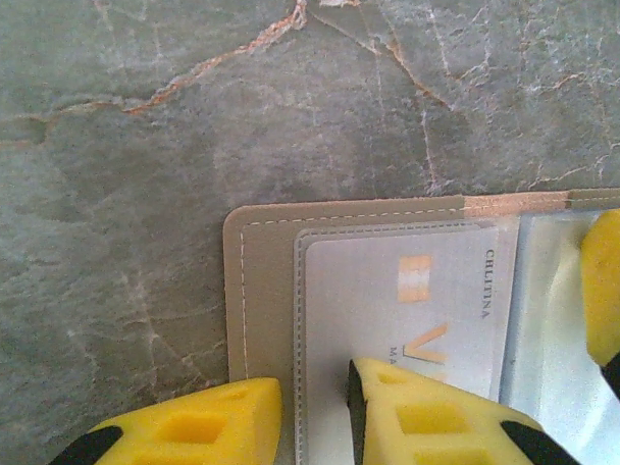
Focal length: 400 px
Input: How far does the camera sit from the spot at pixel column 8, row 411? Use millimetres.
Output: 74 millimetres
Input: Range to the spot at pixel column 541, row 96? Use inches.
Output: 4.3 inches
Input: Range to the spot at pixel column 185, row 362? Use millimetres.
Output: 85 millimetres
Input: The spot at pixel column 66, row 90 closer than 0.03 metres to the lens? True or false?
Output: false
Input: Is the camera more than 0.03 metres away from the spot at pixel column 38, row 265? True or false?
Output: true
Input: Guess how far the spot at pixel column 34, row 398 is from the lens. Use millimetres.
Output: 75 millimetres
